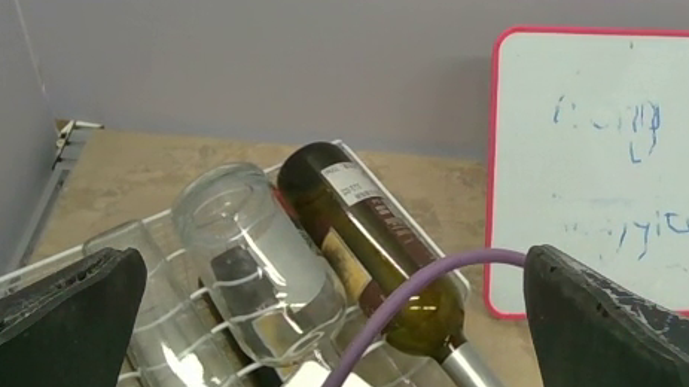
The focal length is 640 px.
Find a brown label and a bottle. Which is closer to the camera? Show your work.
Brown label: at (338, 256), depth ≈ 52.9 cm
Bottle: at (277, 293), depth ≈ 48.1 cm
Comparison: 48.1 < 52.9
Answer: bottle
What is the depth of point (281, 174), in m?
0.590
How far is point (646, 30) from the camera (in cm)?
64.6
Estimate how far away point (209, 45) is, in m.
0.743
